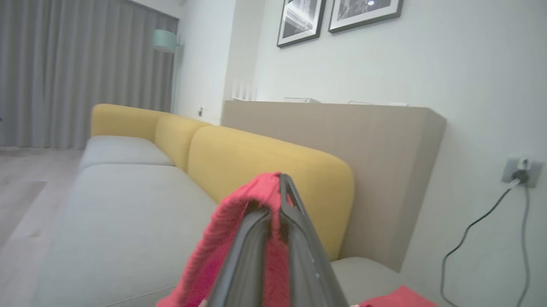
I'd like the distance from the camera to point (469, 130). 76.0 centimetres
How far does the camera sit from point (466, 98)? 76.7 centimetres
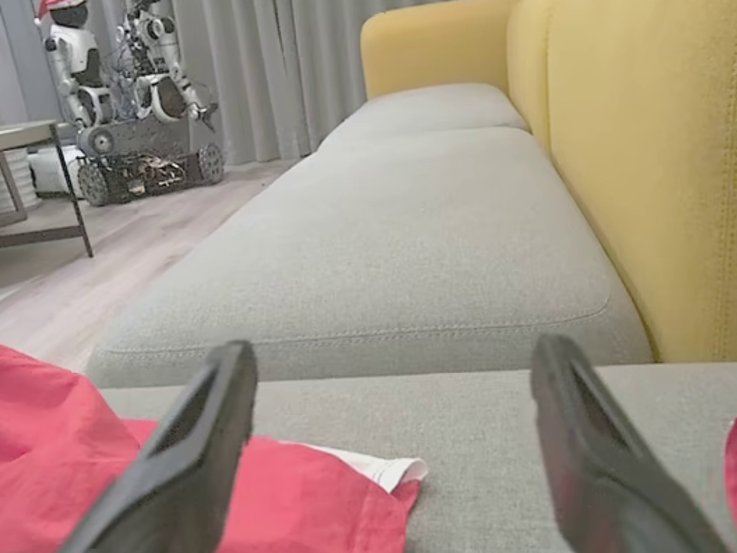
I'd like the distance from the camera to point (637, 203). 69.2 centimetres
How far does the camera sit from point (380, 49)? 290.2 centimetres
